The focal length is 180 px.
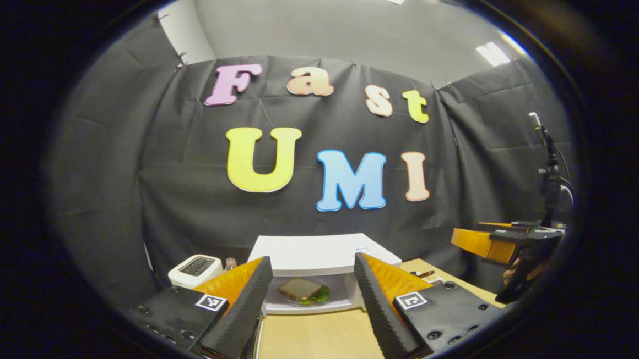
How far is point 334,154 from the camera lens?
829 millimetres

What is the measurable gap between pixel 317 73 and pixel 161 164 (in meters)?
1.03

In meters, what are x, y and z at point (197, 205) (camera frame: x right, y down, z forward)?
(-0.536, 0.134, 0.636)

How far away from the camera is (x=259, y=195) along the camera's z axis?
2.371 ft

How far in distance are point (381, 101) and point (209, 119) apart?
97.3 cm

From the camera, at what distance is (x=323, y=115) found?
84.9 centimetres

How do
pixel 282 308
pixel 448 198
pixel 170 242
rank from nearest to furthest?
pixel 282 308 < pixel 170 242 < pixel 448 198

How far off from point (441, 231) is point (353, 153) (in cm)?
82.2

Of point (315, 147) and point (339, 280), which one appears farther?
point (315, 147)

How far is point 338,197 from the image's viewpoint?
81.6 centimetres

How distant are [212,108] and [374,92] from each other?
94.0cm

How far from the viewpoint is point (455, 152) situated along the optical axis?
3.139 ft

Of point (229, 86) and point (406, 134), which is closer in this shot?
point (229, 86)

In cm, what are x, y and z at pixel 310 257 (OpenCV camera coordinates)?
(-2.4, 25.5, 46.4)

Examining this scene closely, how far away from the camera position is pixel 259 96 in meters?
0.78

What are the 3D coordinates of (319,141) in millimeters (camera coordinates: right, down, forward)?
(0, -210, 827)

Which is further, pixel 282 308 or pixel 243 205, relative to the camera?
pixel 243 205

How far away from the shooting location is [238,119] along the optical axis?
738 millimetres

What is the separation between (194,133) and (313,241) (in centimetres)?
77.0

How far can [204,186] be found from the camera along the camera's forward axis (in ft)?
2.15

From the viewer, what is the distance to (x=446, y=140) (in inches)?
38.18

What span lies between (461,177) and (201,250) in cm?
158.3

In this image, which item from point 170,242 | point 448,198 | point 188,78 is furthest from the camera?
point 448,198
